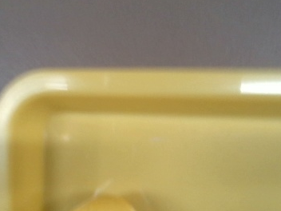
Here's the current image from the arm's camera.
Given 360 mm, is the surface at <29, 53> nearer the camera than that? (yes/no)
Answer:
yes
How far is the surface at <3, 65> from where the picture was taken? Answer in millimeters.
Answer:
About 222 mm.
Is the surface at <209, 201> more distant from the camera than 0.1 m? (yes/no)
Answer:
yes
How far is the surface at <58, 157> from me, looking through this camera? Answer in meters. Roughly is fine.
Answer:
Around 0.22 m.
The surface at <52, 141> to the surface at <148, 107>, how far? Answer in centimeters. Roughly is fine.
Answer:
The distance is about 7 cm.
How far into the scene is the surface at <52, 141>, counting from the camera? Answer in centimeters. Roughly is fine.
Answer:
About 22 cm from the camera.
